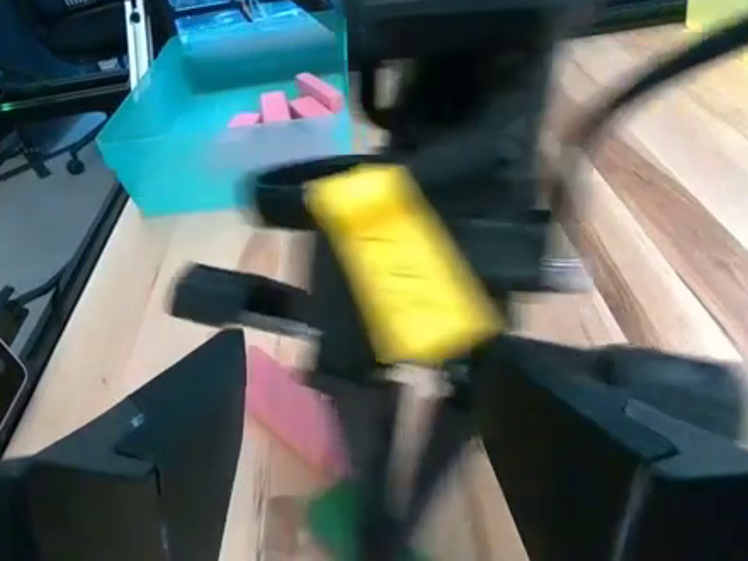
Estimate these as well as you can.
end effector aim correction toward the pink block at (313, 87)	Left by 1.7 centimetres, up by 2.2 centimetres
